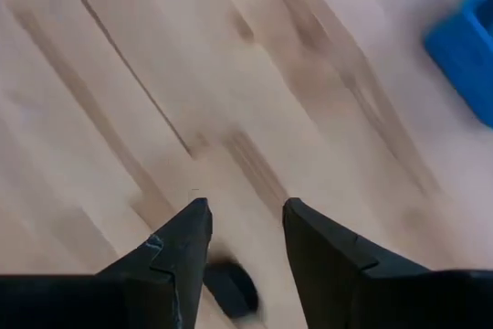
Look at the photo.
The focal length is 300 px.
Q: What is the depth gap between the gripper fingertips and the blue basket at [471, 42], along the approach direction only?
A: ~3.6 in
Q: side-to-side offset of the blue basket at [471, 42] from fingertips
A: right: 5.3 in
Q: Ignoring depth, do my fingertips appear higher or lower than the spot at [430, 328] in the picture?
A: higher
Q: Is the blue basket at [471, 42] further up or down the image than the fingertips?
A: up
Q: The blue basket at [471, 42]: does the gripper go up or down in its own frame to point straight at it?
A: up
